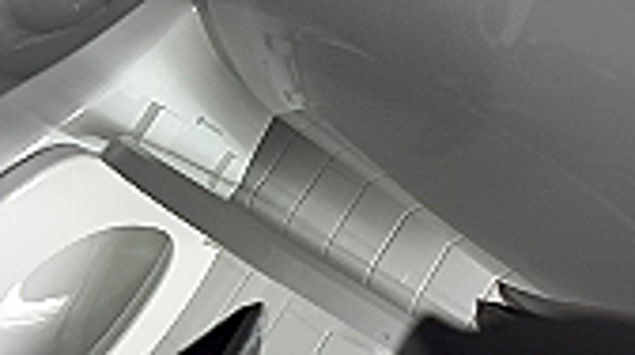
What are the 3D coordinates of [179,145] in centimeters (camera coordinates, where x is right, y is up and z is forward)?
(-13.5, 4.1, 34.1)

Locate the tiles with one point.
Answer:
(360, 220)

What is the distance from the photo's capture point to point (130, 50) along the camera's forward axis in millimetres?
257

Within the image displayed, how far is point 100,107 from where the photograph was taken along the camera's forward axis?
0.25 m

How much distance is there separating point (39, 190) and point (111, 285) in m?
0.24

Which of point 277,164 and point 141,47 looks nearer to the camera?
point 141,47

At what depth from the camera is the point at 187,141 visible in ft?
1.15

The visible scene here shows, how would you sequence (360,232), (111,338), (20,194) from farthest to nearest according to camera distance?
1. (360,232)
2. (111,338)
3. (20,194)

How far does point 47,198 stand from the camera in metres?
0.23

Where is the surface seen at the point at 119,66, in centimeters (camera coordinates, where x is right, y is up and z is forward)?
(-14.6, 9.0, 25.2)

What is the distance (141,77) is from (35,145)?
0.09 m

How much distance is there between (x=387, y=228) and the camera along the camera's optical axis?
0.61 m

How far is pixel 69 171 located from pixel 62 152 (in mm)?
14

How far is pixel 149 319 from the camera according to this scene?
0.48m

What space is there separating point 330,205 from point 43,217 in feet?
1.41

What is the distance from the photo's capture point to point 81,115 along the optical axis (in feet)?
0.79

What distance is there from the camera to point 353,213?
2.002ft

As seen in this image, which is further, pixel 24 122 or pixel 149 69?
pixel 149 69
